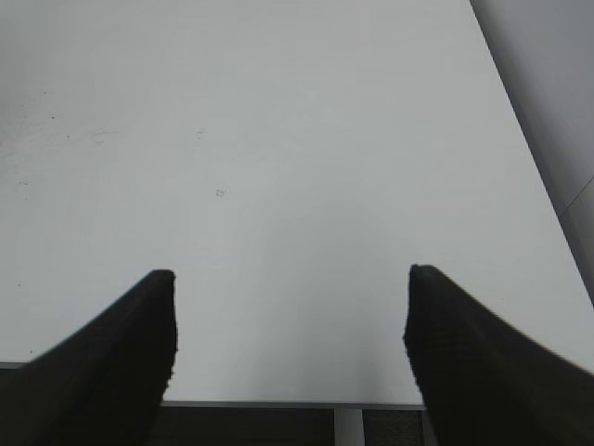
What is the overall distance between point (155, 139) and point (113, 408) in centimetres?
40.2

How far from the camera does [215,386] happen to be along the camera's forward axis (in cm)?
31.9

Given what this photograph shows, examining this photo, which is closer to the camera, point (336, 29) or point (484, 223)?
point (484, 223)

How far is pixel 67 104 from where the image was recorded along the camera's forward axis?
480 millimetres

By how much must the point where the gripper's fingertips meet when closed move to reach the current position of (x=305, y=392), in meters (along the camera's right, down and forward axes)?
(0.006, 0.104, 0.197)

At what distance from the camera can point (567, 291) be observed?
0.37 metres

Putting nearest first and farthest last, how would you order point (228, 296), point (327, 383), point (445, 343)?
point (445, 343) < point (327, 383) < point (228, 296)

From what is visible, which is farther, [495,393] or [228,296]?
[228,296]

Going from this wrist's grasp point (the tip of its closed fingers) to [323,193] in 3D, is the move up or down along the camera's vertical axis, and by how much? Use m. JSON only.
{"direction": "up", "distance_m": 0.037}

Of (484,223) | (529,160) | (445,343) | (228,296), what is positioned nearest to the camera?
(445,343)

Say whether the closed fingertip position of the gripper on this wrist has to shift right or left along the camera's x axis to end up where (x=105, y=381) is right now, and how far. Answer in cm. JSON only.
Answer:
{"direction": "left", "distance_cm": 3.2}

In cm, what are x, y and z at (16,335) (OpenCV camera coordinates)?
(-20.6, 9.4, 33.5)

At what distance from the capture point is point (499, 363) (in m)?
0.08

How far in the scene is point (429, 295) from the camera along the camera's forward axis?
4.06 inches

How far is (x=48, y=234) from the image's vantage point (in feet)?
1.27

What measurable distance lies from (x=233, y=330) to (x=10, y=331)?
162mm

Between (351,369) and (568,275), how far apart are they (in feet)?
0.66

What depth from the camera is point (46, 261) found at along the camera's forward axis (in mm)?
372

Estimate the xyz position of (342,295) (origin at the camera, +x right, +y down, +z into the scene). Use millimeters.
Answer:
(35, 71, 362)

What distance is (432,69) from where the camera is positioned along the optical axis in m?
0.53

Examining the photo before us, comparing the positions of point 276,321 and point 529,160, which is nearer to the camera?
point 276,321

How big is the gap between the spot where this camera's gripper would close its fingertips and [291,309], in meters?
0.24

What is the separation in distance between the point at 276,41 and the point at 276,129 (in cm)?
15.0

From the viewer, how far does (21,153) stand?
438 mm

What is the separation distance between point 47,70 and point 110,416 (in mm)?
531

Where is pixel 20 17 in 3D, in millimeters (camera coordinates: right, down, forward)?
(-344, -234, 568)

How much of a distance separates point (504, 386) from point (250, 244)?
324 millimetres
